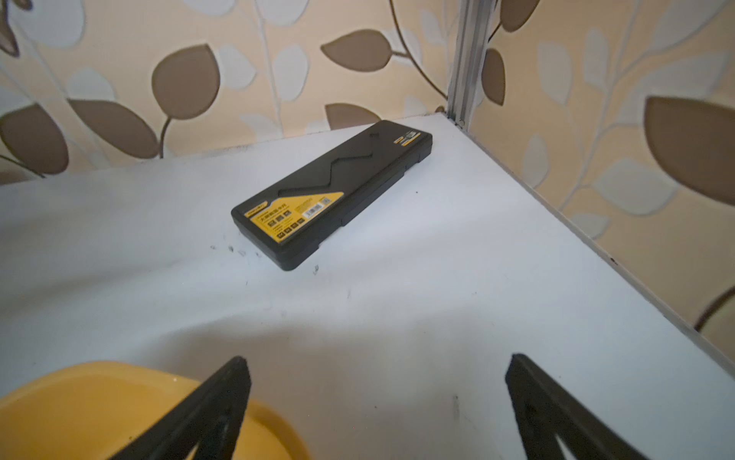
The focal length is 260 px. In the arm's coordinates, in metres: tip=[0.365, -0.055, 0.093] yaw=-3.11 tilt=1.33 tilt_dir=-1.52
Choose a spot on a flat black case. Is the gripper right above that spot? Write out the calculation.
Flat black case: at (334, 191)
Where the gripper would land: (383, 434)
Error right in the image ~ -0.044 m
Error up in the image ~ 0.179 m
Image right, in the arm's axes = (cos(yaw), sin(yaw)) = (cos(-3.11), sin(-3.11)) = (-1.000, -0.032)
Image up, in the arm's axes = (-sin(yaw), cos(yaw)) = (0.032, -1.000)
Move = error right * image right + error up * image up = -0.044 * (-1.000, -0.032) + 0.179 * (0.032, -1.000) = (0.050, -0.178) m
Target = tip + move = (0.365, -0.055) + (0.050, -0.178) = (0.415, -0.233) m
Distance to move = sqrt(0.050**2 + (-0.178)**2) = 0.185 m
Lined up (within 0.02 m)? 0.185 >= 0.02, so no
